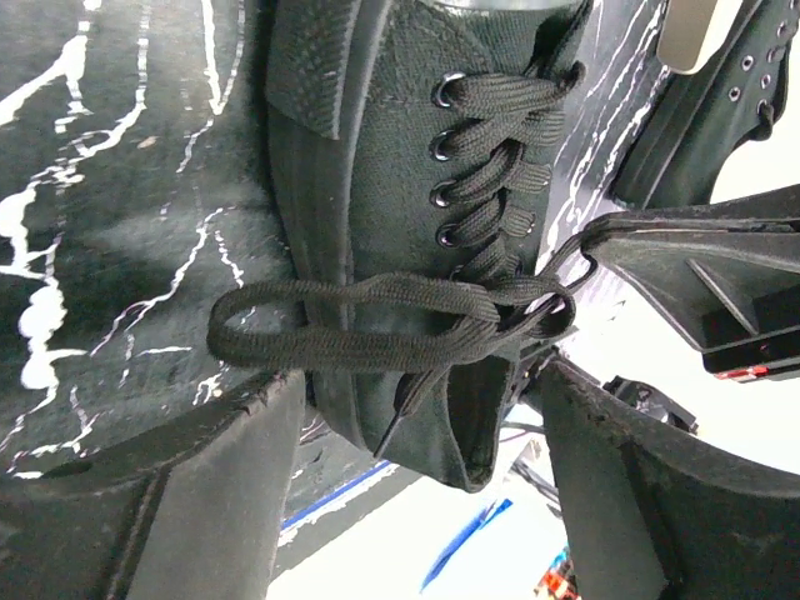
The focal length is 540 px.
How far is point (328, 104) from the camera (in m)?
0.121
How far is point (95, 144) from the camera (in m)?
0.109
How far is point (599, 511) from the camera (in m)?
0.100
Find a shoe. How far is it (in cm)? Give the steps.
Position in the image: (720, 109)
Opposite edges: (673, 76), (771, 134)
Span in pixels = sqrt((771 - 673)^2 + (134 - 76)^2) = 114 px
Physical span ≈ 8.3 cm
Distance = focal length * physical span / span in pixels = 540 * 8.3 / 114 = 39.3 cm
